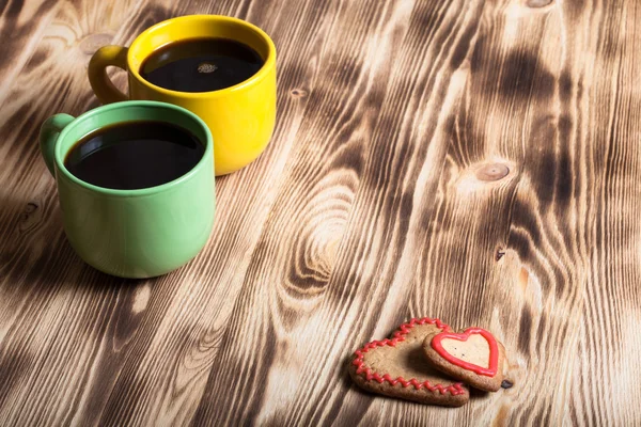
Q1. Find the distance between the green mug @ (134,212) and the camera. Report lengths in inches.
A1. 26.8

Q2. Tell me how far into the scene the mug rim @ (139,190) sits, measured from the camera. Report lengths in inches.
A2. 26.5

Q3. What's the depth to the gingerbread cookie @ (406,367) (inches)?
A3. 27.5

